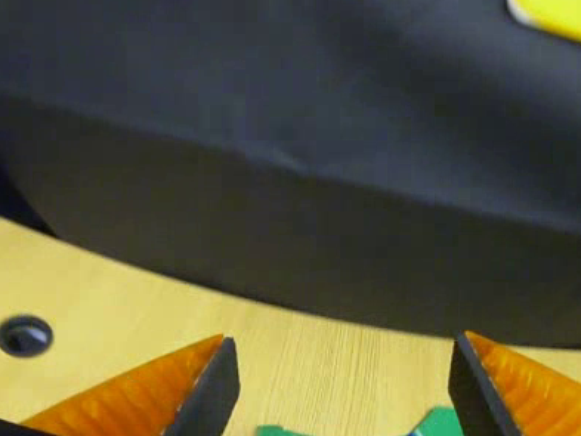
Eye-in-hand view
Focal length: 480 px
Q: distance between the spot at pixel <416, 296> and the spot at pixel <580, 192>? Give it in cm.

17.8cm

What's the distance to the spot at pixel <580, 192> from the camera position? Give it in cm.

33.0cm

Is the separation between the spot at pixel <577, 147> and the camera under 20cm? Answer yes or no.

no

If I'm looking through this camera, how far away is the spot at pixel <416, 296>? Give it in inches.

16.3in

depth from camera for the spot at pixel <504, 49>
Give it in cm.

26.8cm

